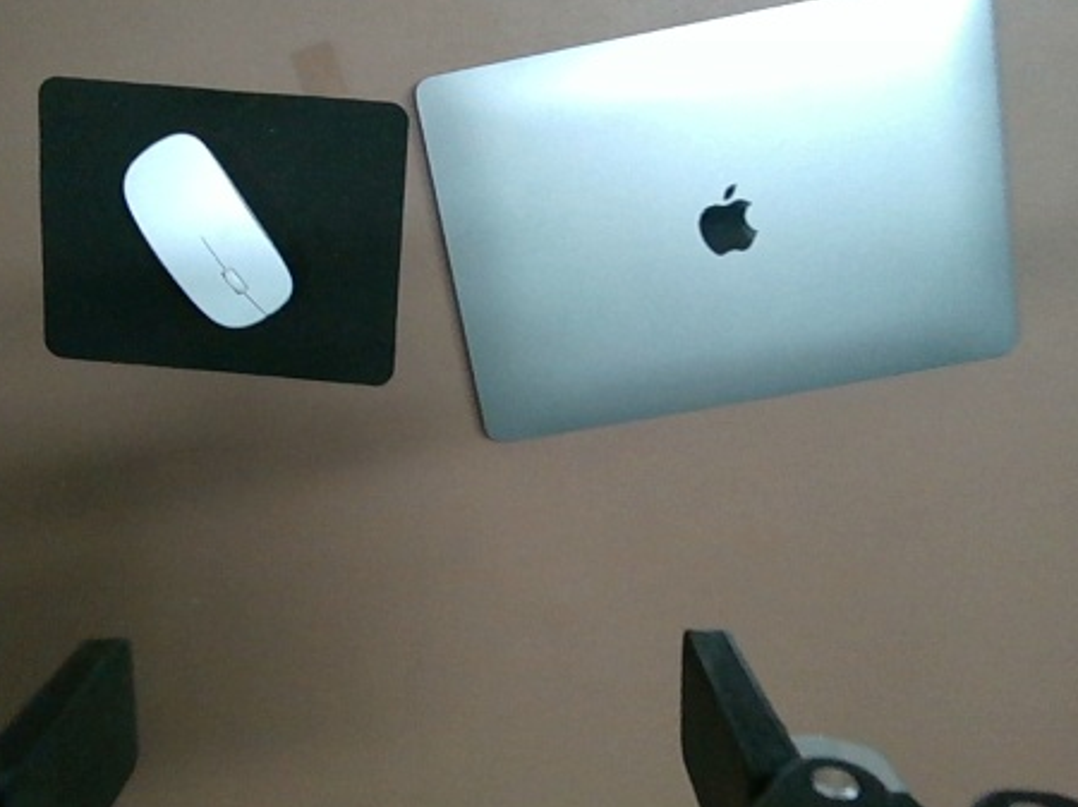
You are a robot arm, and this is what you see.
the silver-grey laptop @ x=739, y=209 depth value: 50.5cm
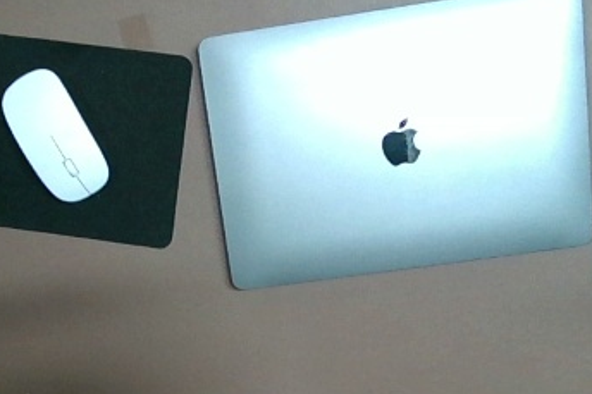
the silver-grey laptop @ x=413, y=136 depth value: 54.2cm
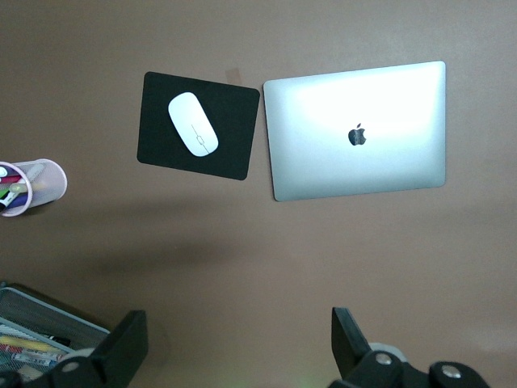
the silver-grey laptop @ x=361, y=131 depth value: 53.8cm
